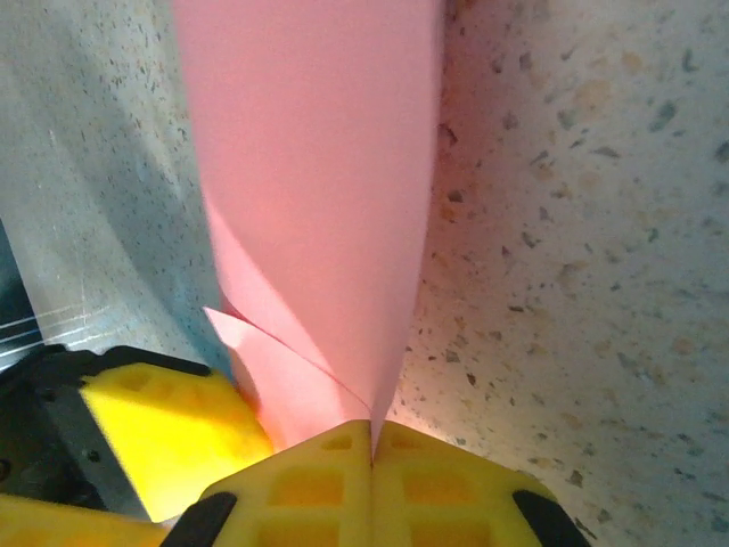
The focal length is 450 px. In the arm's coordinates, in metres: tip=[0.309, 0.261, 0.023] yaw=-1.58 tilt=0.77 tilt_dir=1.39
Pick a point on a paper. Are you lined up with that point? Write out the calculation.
Paper: pixel (319, 171)
Going straight down, the gripper lands at: (413, 414)
Error right in the picture ≈ -0.023 m
Error up in the picture ≈ 0.054 m
Picture right, in the arm's axes = (cos(yaw), sin(yaw)) = (cos(-1.58), sin(-1.58)) = (-0.009, -1.000)
Picture up, in the arm's axes = (-sin(yaw), cos(yaw)) = (1.000, -0.009)
Move = error right × picture right + error up × picture up = -0.023 × (-0.009, -1.000) + 0.054 × (1.000, -0.009) = (0.054, 0.023) m
New position = tip + move = (0.309, 0.261) + (0.054, 0.023) = (0.363, 0.284) m
Distance to move = √(0.054² + 0.023²) = 0.059 m
Lined up (within 0.02 m)? 0.059 ≥ 0.02, so no
